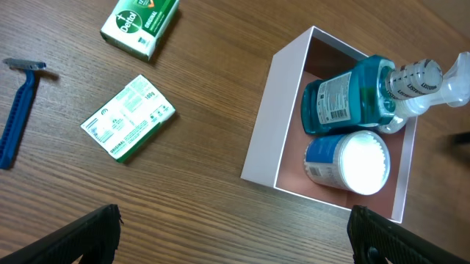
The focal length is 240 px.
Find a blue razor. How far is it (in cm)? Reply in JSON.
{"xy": [30, 66], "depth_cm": 23.5}
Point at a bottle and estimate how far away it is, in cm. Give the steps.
Location: (349, 100)
Edge pixels: (301, 100), (440, 81)
Apparent size = sqrt((440 - 301)**2 + (100 - 81)**2) = 140 px
Real size ~ 17.1 cm
Distance = focal length * real size / apparent size = 240 * 17.1 / 140 = 29.3 cm
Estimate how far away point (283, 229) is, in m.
0.340
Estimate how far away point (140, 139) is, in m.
0.261
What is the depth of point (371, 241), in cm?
7.9
